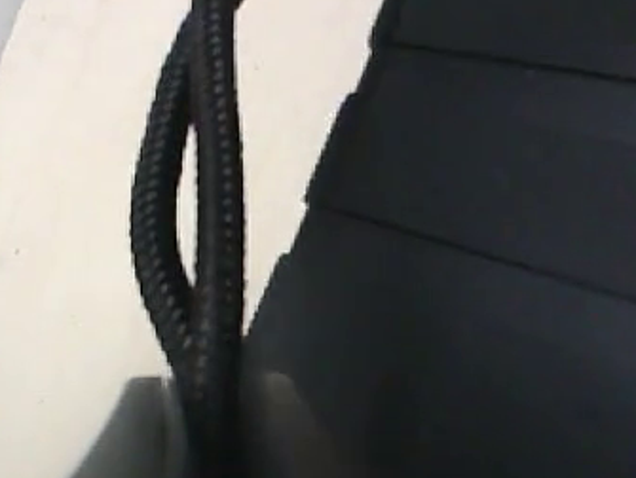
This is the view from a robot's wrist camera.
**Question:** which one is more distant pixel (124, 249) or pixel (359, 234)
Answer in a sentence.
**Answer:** Between pixel (359, 234) and pixel (124, 249), the one that lies farther from the camera is pixel (124, 249).

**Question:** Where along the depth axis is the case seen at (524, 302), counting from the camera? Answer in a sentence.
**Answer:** The camera's distance to the case seen at (524, 302) comes out to 170 mm.

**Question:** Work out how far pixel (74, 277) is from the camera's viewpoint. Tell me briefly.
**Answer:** The distance between the lens and pixel (74, 277) is 310 mm.

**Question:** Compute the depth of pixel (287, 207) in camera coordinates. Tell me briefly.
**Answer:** The range from the camera to pixel (287, 207) is 276 mm.

